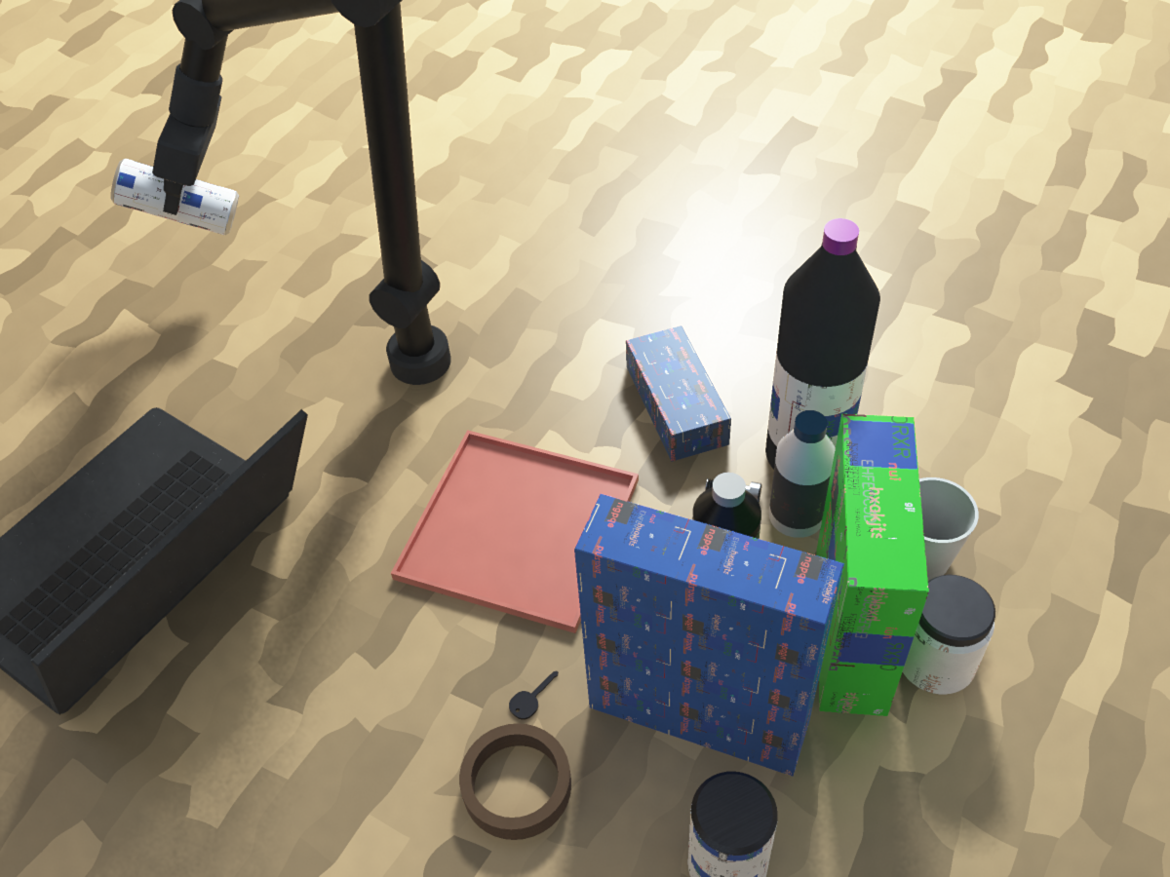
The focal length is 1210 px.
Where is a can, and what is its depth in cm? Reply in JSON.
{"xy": [193, 202], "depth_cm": 137.8}
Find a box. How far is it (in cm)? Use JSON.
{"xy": [874, 560], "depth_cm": 94.5}
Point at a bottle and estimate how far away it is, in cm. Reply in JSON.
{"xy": [801, 476], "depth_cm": 114.0}
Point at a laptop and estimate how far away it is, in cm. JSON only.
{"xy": [116, 534], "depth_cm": 124.5}
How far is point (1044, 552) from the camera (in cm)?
119.4
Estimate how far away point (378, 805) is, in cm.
106.2
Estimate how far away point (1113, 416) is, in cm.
129.7
